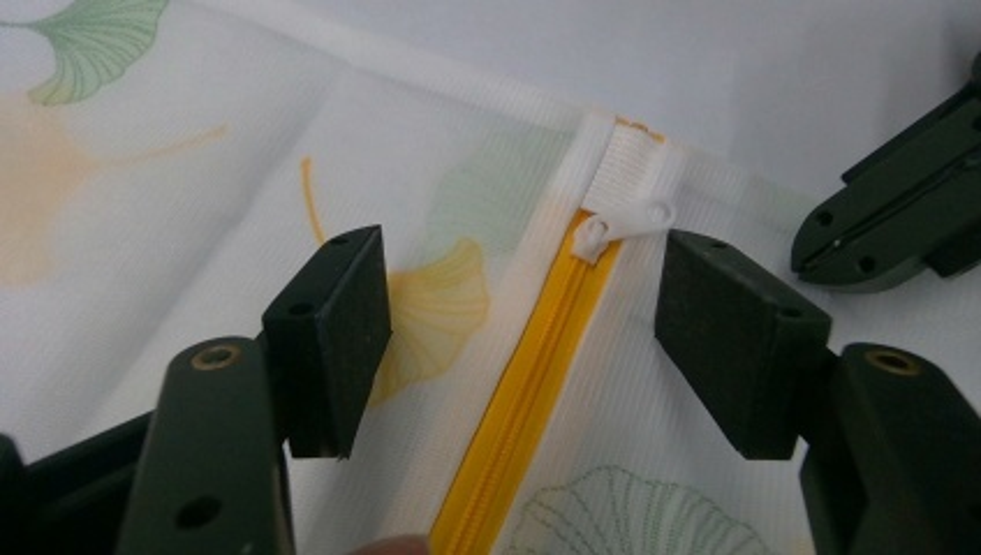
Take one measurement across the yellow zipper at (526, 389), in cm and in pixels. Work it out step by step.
True size ~ 1.1 cm
Endpoints: (502, 378), (553, 401)
Size in the image = sqrt((553 - 502)**2 + (401 - 378)**2) = 56 px
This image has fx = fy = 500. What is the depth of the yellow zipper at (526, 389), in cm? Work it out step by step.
Depth = focal length * true size / size in the image = 500 * 1.1 / 56 = 9.8 cm
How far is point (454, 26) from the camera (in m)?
0.144
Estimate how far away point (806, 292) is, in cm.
11.3
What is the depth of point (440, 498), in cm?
9.4
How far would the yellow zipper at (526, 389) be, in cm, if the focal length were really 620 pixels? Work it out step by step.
Depth = focal length * true size / size in the image = 620 * 1.1 / 56 = 12.2 cm
